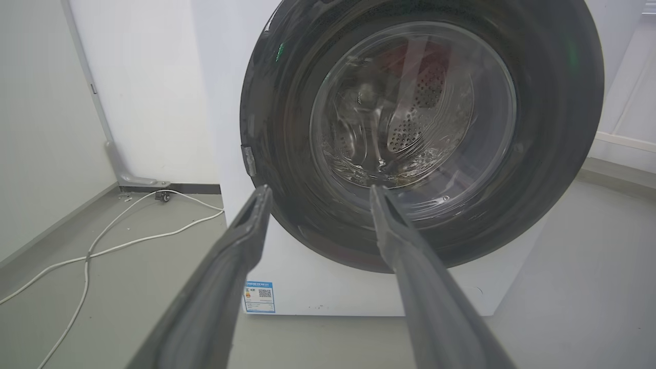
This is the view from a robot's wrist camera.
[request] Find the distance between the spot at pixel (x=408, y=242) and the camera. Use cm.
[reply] About 6.8 centimeters.
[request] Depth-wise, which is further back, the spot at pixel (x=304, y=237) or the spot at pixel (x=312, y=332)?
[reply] The spot at pixel (x=312, y=332).
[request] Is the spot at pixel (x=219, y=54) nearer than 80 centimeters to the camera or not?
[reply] Yes.
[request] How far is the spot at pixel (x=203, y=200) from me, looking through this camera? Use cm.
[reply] About 113.1 centimeters.
